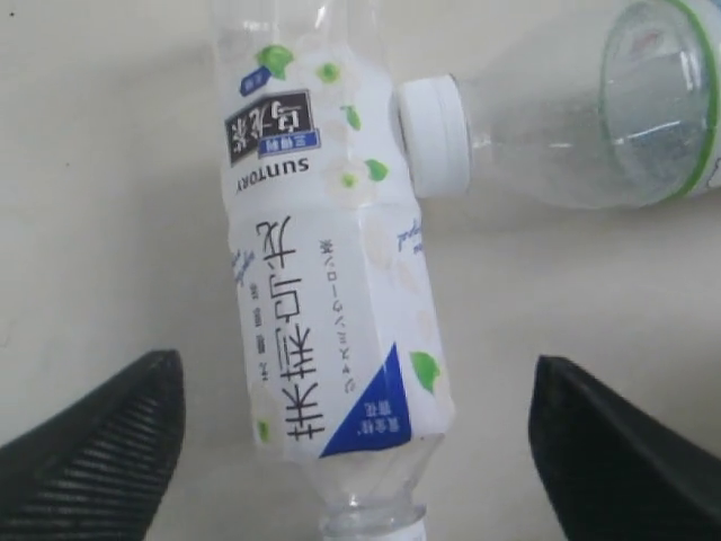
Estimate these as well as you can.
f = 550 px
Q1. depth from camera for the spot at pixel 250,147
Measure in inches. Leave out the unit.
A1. 6.7

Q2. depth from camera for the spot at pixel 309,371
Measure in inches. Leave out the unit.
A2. 5.9

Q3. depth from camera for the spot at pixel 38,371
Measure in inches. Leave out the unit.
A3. 8.3

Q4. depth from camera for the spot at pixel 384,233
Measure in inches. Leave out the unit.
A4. 6.4

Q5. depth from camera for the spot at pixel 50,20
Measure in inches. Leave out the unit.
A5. 9.7

